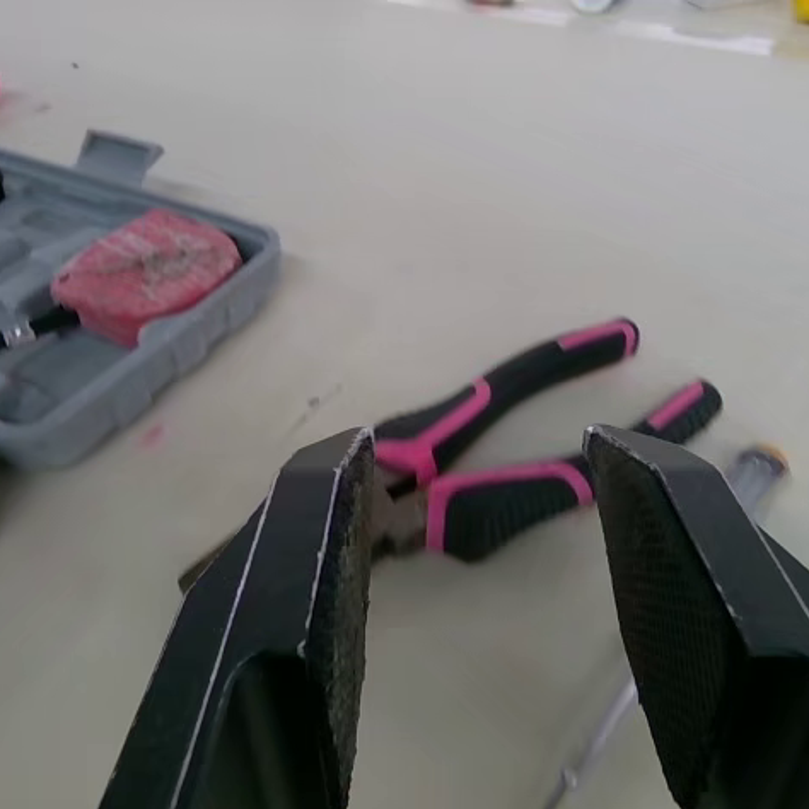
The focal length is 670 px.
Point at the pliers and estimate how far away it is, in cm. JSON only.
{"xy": [461, 516], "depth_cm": 16.9}
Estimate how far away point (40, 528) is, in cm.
17.6
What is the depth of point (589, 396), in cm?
20.8
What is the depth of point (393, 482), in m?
0.176
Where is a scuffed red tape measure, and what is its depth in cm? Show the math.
Position in the image: (166, 260)
Edges: (80, 318), (212, 226)
Span in pixels = √((212 - 80)² + (318 - 226)²) = 161 px
Actual span ≈ 5.9 cm
Distance = focal length × actual span / span in pixels = 670 × 5.9 / 161 = 24.6 cm
